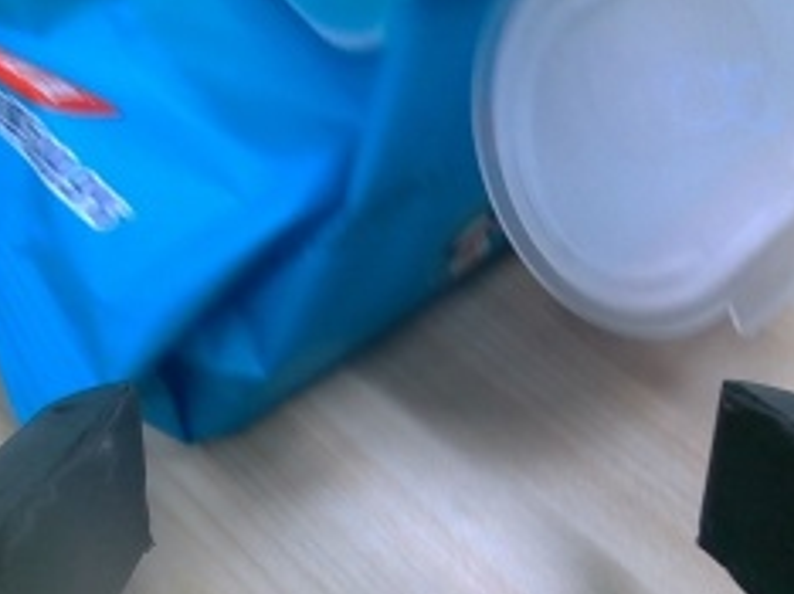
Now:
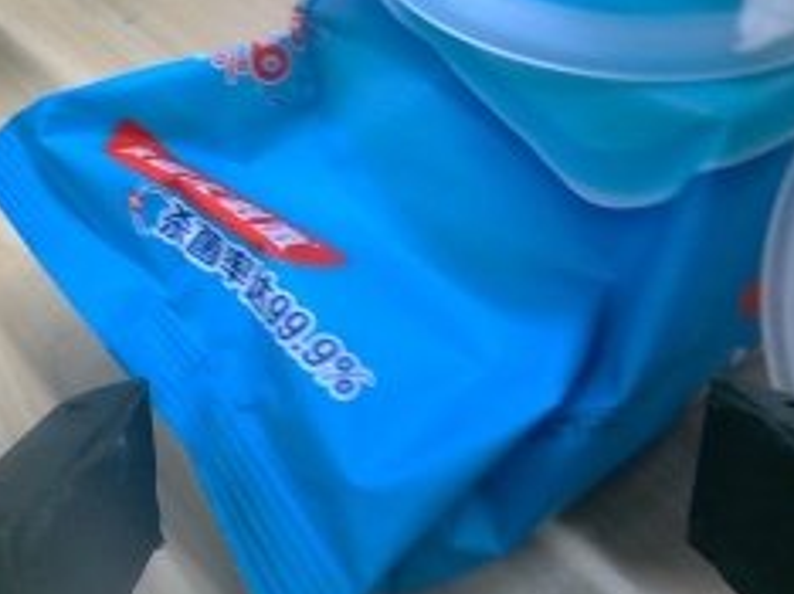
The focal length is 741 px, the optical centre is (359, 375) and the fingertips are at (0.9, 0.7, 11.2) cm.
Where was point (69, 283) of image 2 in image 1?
out of view
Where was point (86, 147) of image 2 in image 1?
out of view
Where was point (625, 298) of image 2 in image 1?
[360, 128]
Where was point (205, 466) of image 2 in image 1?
out of view
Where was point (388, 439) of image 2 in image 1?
[137, 260]
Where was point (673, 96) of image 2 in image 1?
out of view
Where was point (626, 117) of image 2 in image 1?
out of view
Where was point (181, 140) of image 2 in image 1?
out of view
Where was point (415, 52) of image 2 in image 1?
out of view
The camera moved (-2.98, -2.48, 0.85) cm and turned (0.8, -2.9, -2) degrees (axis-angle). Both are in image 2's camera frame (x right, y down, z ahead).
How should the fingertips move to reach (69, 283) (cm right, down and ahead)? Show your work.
Match in image 1: out of view, so can't triangulate
Depth: about 12.6 cm
Right of the camera = (x - centre x) * depth / focal length = (69 - 359) * 12.6 / 741 = -4.9 cm
Down from the camera = (y - centre y) * depth / focal length = (283 - 375) * 12.6 / 741 = -1.6 cm
From the fingertips = (right, down, depth) - fingertips = (-4.9, -1.6, 12.6) - (0.9, 0.7, 11.2) = (-5.8, -2.3, 1.4) cm
Is that point where the fingertips would close? no
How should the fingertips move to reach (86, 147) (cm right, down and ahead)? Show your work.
Match in image 1: out of view, so can't triangulate
Depth: about 12.6 cm
Right of the camera = (x - centre x) * depth / focal length = (86 - 359) * 12.6 / 741 = -4.6 cm
Down from the camera = (y - centre y) * depth / focal length = (147 - 375) * 12.6 / 741 = -3.9 cm
From the fingertips = (right, down, depth) - fingertips = (-4.6, -3.9, 12.6) - (0.9, 0.7, 11.2) = (-5.5, -4.6, 1.4) cm
Is that point where the fingertips would close? no
